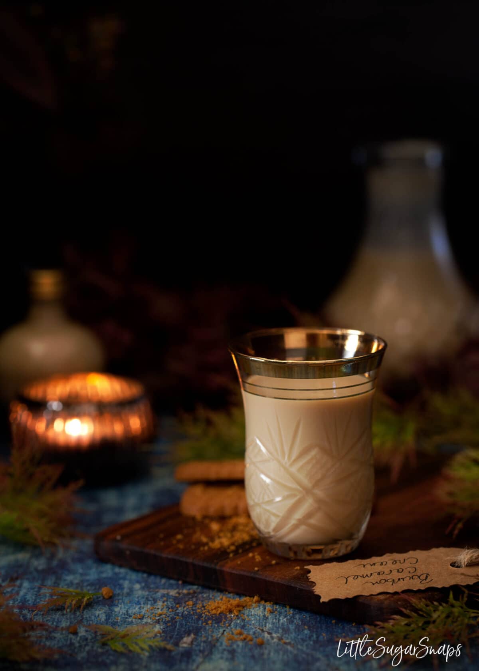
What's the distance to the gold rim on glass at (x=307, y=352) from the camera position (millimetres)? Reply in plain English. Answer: Relative to the camera, the gold rim on glass at (x=307, y=352) sits at a depth of 489 mm.
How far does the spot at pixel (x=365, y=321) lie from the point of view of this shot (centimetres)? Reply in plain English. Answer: The distance from the camera to the spot at pixel (x=365, y=321) is 67.2 cm.
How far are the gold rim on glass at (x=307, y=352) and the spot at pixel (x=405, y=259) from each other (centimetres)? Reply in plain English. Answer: The spot at pixel (x=405, y=259) lies at a distance from the gold rim on glass at (x=307, y=352) of about 20.4 cm.
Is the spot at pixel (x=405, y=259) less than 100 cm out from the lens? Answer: Yes
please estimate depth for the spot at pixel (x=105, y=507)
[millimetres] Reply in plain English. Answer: In this image, the depth of the spot at pixel (x=105, y=507) is roughly 568 mm.
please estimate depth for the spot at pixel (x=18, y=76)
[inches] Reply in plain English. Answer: The spot at pixel (x=18, y=76) appears at a camera distance of 25.1 in.
